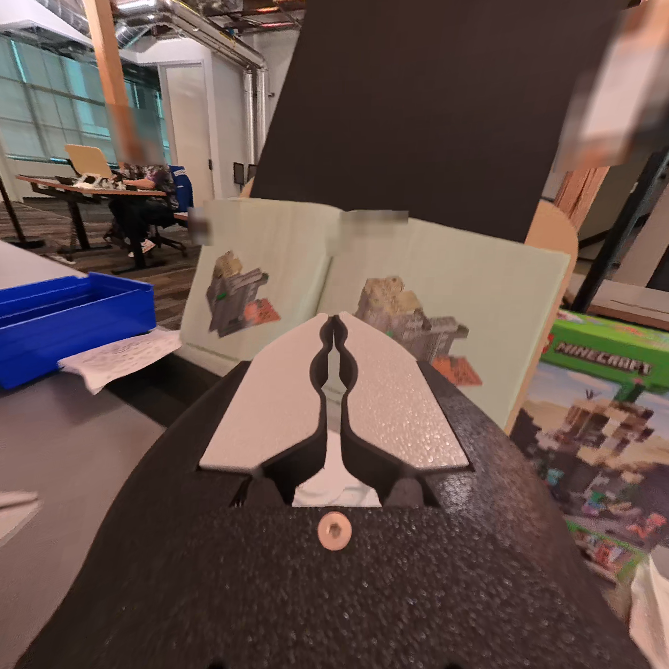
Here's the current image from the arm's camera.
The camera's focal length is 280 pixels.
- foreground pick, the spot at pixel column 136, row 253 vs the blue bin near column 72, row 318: The blue bin near column 72, row 318.
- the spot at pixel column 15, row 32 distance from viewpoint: 14.8 feet.
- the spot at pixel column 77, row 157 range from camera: 8.1 feet.
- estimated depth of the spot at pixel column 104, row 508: 1.1 feet.
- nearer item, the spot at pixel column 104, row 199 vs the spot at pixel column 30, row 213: The spot at pixel column 104, row 199.
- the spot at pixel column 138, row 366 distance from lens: 1.5 feet.
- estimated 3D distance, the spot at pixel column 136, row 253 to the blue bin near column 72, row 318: 10.6 feet.
